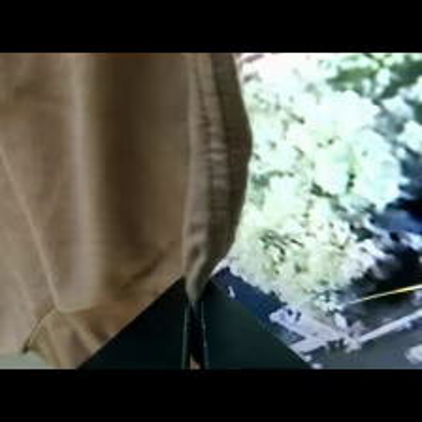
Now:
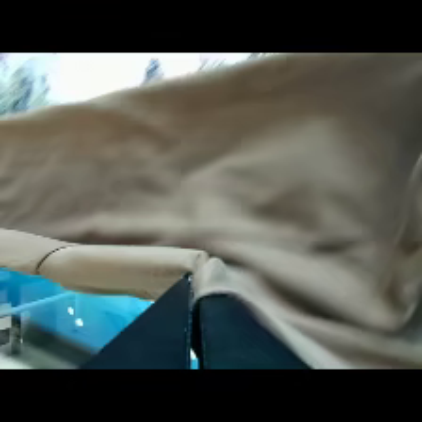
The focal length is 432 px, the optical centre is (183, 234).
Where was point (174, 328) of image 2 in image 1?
on the gripper
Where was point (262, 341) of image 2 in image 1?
on the gripper
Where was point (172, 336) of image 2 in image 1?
on the gripper
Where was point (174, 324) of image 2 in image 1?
on the gripper
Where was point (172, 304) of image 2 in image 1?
on the gripper
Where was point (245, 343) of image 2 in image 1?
on the gripper
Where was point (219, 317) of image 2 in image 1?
on the gripper
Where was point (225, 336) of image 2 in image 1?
on the gripper
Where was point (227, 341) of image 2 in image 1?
on the gripper
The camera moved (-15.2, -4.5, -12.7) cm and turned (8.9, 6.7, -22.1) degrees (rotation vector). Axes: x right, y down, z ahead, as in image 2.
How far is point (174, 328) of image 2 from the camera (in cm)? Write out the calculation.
Same point in image 1: it moves with the camera, so can't triangulate
Depth ≈ 11.7 cm
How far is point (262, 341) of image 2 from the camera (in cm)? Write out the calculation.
Same point in image 1: it moves with the camera, so can't triangulate
Depth ≈ 11.0 cm
